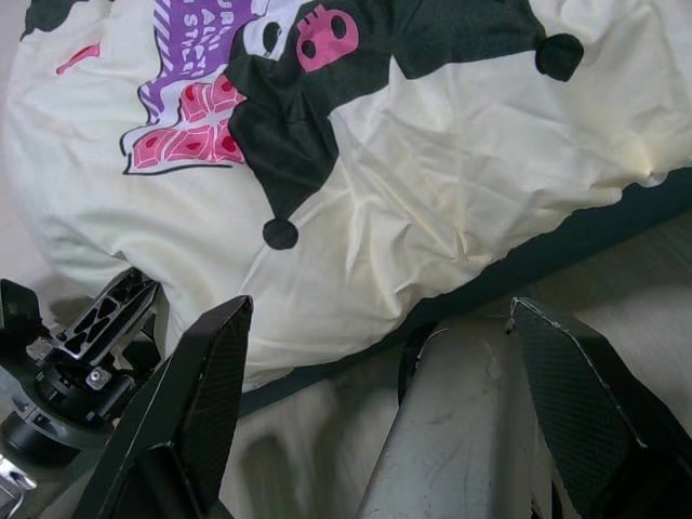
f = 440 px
### Farther one, the point at (533, 344) or the point at (100, 329)?
the point at (100, 329)

### Farther one, the point at (89, 452) or the point at (31, 79)?
the point at (31, 79)

### Farther one, the point at (278, 102) or the point at (471, 229)?
the point at (278, 102)

### So how far away from us is the point at (214, 40) in this picture? In centimetres, please. Round it.
29 centimeters

### How far are the point at (533, 344) and the point at (214, 40) from each other? In centimetres, please. Round it.
28 centimeters

### dist the point at (31, 79) to the point at (278, 102)? In centimetres, please. Round it.
32 centimeters

